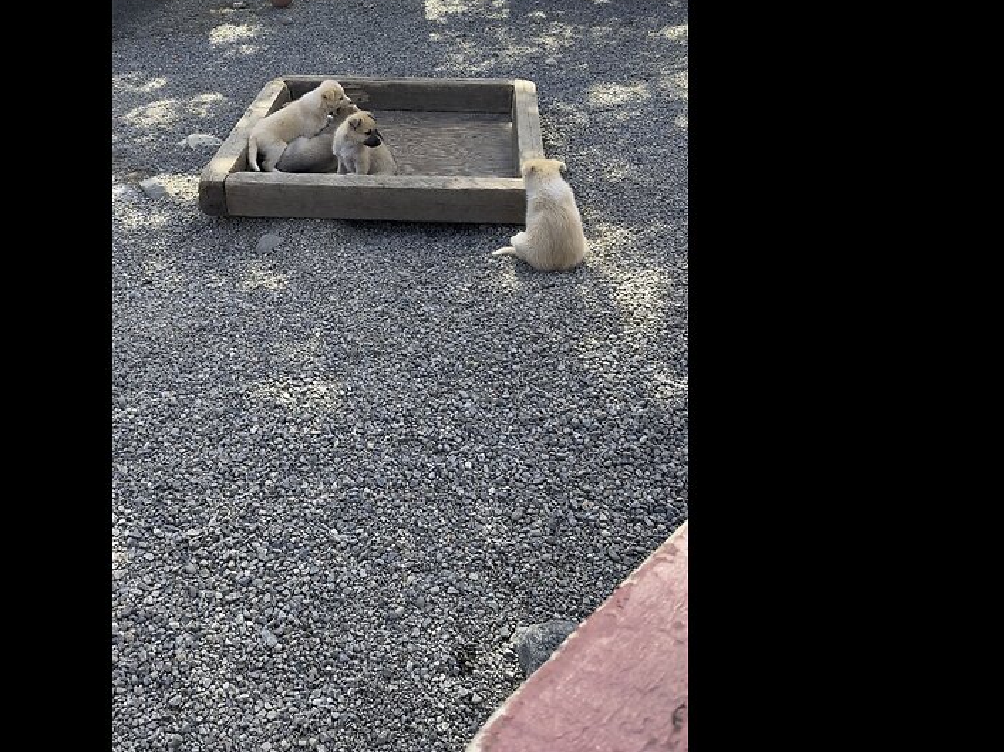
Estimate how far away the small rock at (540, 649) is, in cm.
275.6
